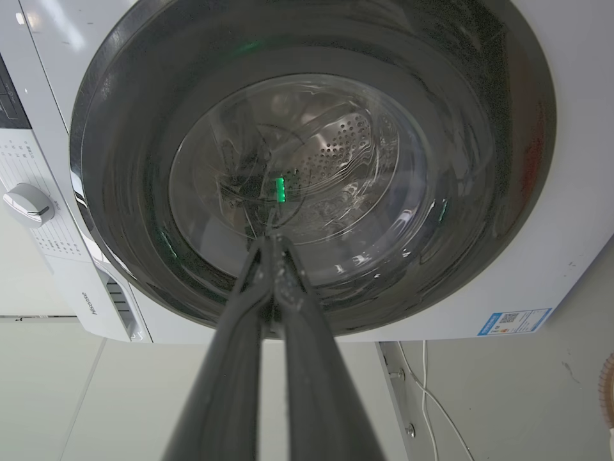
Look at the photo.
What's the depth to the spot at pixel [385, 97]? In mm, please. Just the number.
295
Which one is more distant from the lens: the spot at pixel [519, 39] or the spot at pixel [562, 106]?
spot at pixel [562, 106]
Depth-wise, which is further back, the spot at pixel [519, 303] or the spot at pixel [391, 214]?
spot at pixel [519, 303]
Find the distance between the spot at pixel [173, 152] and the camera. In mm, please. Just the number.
305
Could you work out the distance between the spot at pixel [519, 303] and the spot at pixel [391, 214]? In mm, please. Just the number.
311
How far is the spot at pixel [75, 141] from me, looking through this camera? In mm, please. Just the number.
279
